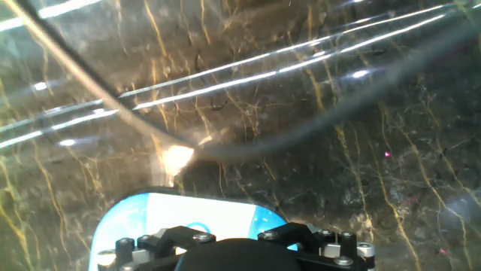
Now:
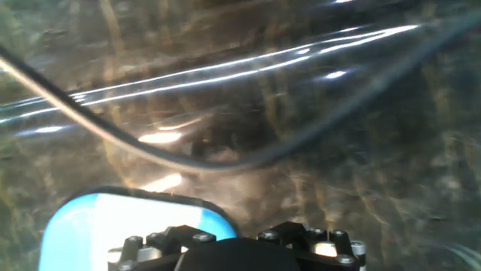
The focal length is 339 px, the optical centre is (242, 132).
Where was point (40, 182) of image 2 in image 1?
[89, 185]
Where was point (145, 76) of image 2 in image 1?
[190, 73]
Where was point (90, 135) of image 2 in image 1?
[138, 133]
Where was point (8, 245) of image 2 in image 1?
[56, 252]
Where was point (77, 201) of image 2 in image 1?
[127, 201]
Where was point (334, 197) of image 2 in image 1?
[401, 190]
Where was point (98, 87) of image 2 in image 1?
[147, 87]
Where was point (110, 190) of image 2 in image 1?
[160, 189]
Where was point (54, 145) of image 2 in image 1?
[104, 146]
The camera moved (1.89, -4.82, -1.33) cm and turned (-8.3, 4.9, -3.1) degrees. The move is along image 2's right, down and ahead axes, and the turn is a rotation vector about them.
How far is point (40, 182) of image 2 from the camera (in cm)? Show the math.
Same point in image 1: (89, 185)
Lens distortion: small
Corrected for the turn = (89, 185) rotated by (8.3, -4.9, 3.1) degrees = (53, 127)
Shift in y = 127 - 182 = -55 px
Pixels from centre = 127 - 132 = -5 px
Depth = (focal length × move down - pixels from centre × move ahead) / shift = (339 × (-4.82) - (-5) × (-1.33)) / (-55) = (-1633.98 - 6.65) / (-55) = -1640.63 / (-55) = 29.8 cm
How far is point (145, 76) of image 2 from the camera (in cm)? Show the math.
Same point in image 1: (190, 73)
Lens distortion: small
Corrected for the turn = (190, 73) rotated by (8.3, -4.9, 3.1) degrees = (162, 15)
Shift in y = 15 - 76 = -61 px
Pixels from centre = 15 - 132 = -117 px
Depth = (focal length × move down - pixels from centre × move ahead) / shift = (339 × (-4.82) - (-117) × (-1.33)) / (-61) = (-1633.98 - 155.61) / (-61) = -1789.59 / (-61) = 29.3 cm
